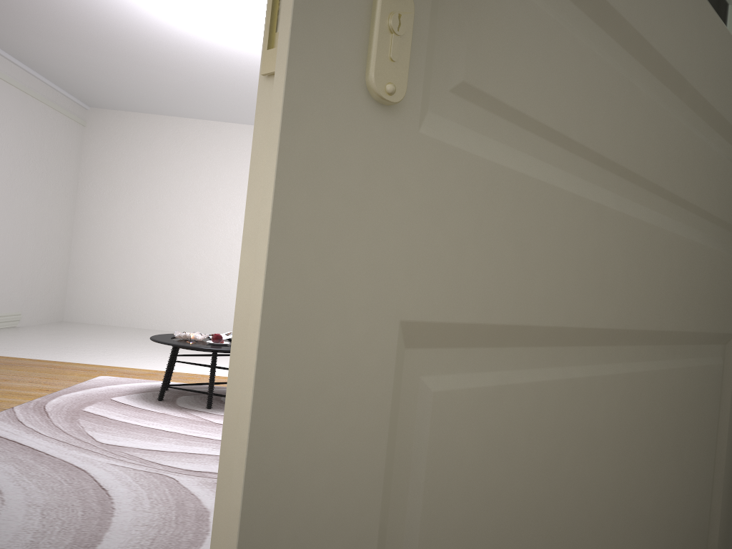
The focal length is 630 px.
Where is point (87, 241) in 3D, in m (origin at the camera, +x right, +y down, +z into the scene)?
(-4.53, -0.50, 9.44)

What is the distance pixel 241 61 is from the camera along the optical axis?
6726 millimetres

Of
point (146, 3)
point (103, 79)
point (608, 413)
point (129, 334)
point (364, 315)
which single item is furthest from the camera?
point (129, 334)

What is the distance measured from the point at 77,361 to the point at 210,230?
12.7 feet

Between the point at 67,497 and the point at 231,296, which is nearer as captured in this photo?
the point at 67,497

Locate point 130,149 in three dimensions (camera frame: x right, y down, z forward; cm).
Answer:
(-391, -188, 949)

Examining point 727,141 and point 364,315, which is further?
point 727,141

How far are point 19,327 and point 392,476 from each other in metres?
9.11

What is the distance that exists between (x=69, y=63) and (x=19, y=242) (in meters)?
2.34

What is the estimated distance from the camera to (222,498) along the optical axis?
36cm

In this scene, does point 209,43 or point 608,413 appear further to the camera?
point 209,43

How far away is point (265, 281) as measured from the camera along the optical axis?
0.33 metres

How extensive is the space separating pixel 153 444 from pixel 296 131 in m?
3.47

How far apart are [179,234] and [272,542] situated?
9.71m

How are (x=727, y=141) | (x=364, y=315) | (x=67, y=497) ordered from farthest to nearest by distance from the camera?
(x=67, y=497) → (x=727, y=141) → (x=364, y=315)

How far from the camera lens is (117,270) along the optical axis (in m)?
9.46

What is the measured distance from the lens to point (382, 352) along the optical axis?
1.32 ft

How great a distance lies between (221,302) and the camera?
31.3 feet

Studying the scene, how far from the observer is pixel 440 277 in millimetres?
443

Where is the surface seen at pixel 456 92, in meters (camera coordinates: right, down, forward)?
(0.05, -0.13, 0.46)

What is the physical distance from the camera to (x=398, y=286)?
0.41 meters

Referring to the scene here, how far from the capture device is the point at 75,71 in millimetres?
7678

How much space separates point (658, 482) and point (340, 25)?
2.41 ft
